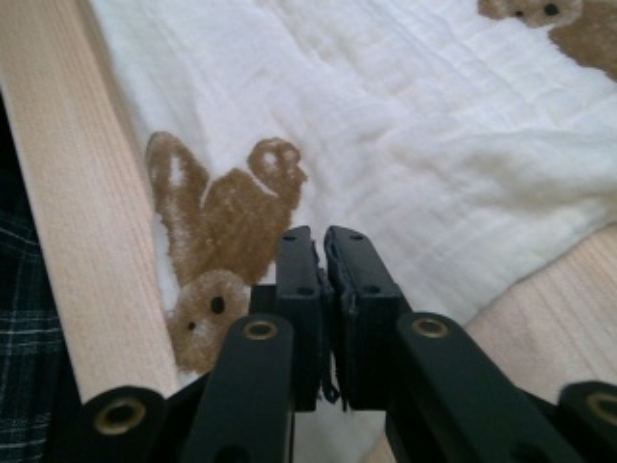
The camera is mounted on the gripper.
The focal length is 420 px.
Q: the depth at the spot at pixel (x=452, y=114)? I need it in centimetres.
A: roughly 14.5 centimetres
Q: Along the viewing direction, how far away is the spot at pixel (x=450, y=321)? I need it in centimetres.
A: roughly 7.2 centimetres
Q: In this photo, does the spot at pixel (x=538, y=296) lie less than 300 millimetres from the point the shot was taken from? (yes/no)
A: yes
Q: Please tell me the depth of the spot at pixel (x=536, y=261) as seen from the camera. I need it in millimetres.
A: roughly 124 millimetres
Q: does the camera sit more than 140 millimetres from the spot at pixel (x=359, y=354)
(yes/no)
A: no
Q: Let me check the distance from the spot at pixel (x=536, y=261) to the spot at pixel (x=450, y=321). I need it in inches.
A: roughly 2.6 inches
